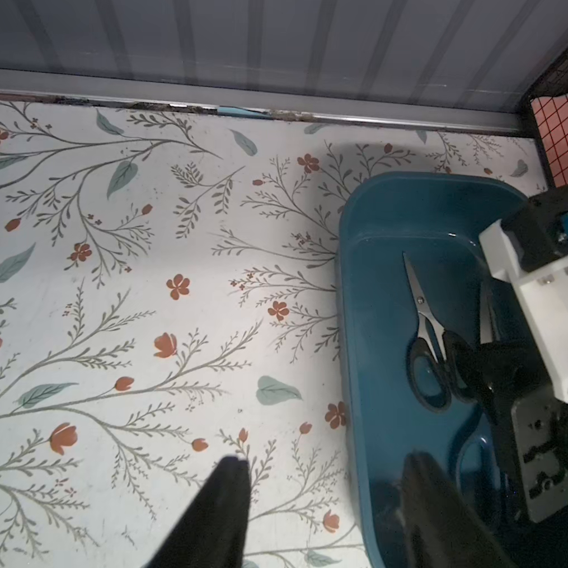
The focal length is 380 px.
Operator: how much further forward from the jaw tips to the yellow-and-black plastic-handled scissors @ (428, 350)
I need it in cm.
Robot: 17
Operator: To get my fingers lined up with the yellow-and-black plastic-handled scissors @ (428, 350), which way and how far do I move sideways in cm? Positive means right.
Robot: +8
